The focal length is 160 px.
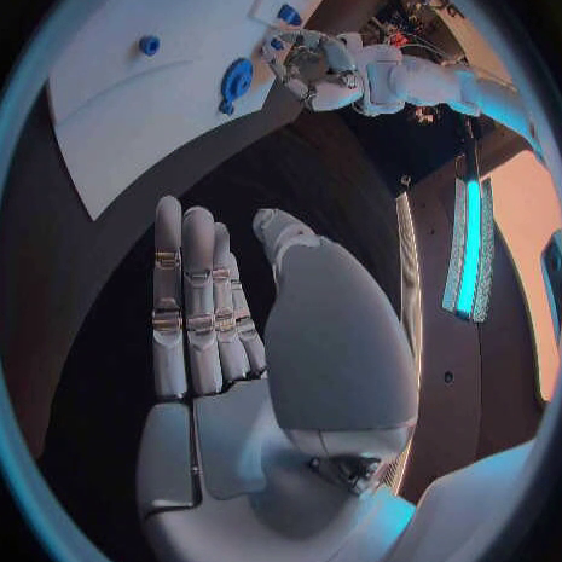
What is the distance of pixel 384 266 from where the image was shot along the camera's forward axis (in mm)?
1627

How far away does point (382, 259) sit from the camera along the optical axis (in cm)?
161.5

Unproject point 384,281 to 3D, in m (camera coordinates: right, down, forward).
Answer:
(1.137, -0.001, 1.571)

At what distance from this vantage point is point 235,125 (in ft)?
0.875

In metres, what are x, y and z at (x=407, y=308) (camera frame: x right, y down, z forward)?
(1.638, 0.284, 1.717)

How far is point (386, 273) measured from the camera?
1.622 meters

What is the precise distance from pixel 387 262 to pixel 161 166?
209.6cm

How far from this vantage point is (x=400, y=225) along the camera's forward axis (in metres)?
2.258

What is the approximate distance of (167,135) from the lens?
5.75 inches

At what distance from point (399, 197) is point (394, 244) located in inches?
44.58

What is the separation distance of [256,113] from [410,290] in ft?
7.735

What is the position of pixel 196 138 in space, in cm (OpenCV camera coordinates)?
(-13.6, -18.6, 20.2)

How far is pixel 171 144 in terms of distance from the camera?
0.530ft

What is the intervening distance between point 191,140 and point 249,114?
0.167 metres

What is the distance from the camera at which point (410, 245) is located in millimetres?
1991

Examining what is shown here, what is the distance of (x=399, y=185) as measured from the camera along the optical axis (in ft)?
7.738
